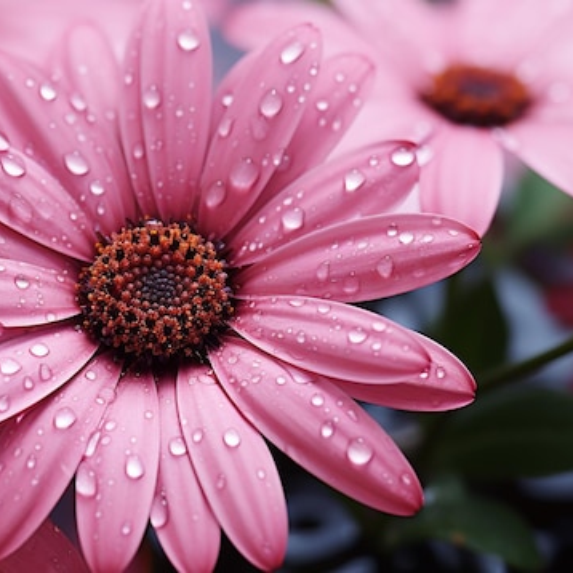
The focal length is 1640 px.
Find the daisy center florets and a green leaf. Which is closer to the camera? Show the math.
Daisy center florets: pixel (156, 293), depth ≈ 16.9 cm
Green leaf: pixel (530, 434), depth ≈ 20.1 cm
Depths: 16.9 < 20.1
Answer: daisy center florets
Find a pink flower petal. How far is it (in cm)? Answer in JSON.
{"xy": [365, 258], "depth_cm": 15.6}
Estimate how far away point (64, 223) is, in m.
0.164
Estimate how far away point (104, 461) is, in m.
0.150
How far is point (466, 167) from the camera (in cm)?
17.5
